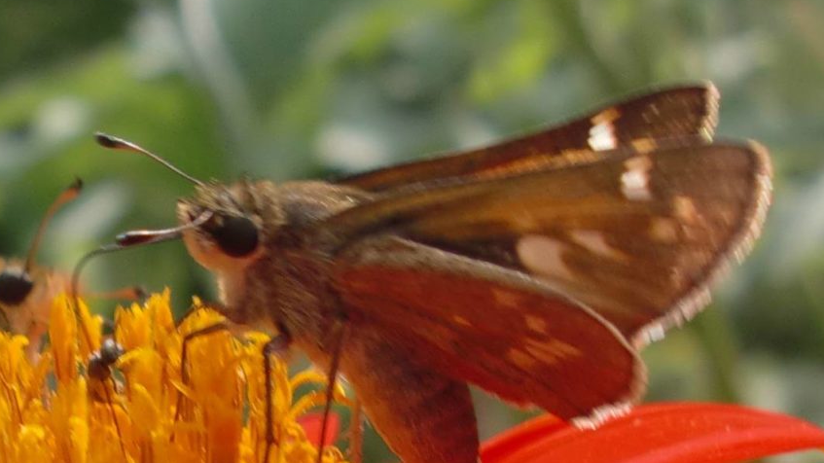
Prompt: What's the camera's distance to the brown butterfly at (489, 265)?
Options: 9.7cm | 2.3cm | 6.0cm | 3.7cm
Response: 9.7cm

